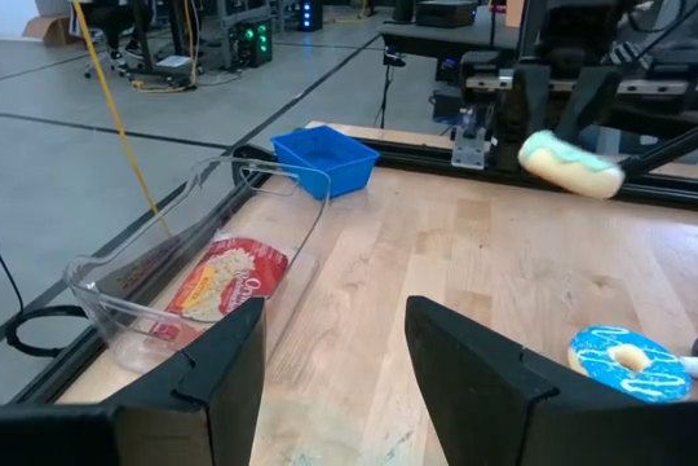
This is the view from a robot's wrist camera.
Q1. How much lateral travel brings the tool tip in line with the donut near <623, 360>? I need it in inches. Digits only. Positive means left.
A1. -10.4

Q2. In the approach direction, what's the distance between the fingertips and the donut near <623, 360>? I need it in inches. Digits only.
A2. 7.7

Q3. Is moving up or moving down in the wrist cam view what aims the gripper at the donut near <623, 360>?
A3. down

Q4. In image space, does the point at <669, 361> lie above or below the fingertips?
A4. below

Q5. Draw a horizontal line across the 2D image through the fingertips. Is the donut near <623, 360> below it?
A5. yes

